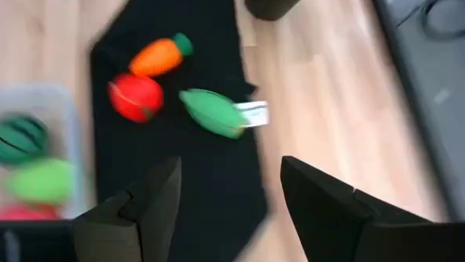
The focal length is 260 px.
Camera view: the small white paper tag left or right of the gripper?
right
Along the approach vector, what's the offset from the TCP to the small white paper tag?
26.3 cm
